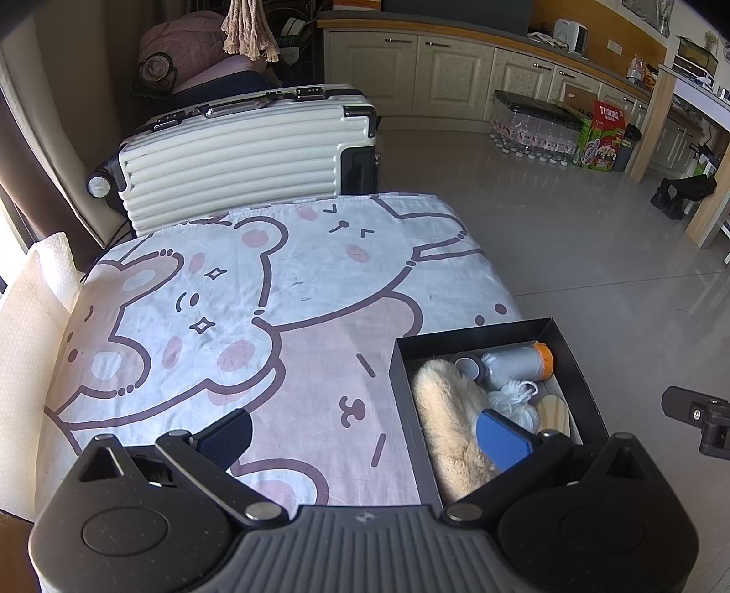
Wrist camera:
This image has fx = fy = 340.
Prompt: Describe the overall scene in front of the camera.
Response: A table covered with a cartoon-print cloth stands in a room with a shiny tiled floor. A ribbed silver-white case stands at its far end, and an open black box of assorted items, including something fluffy and cream-coloured, sits near the right edge. Light-coloured cabinets with a wooden-edged counter are in the background.

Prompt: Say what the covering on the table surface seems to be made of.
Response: It seems to be made of printed fabric.

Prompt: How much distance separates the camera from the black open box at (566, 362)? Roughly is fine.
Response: Roughly 32 cm.

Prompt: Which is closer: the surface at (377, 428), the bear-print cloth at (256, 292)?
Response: The surface at (377, 428).

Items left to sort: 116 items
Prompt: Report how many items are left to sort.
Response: There are 116 items left to sort.

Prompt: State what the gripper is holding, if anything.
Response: The gripper is open and does not appear to be holding anything.

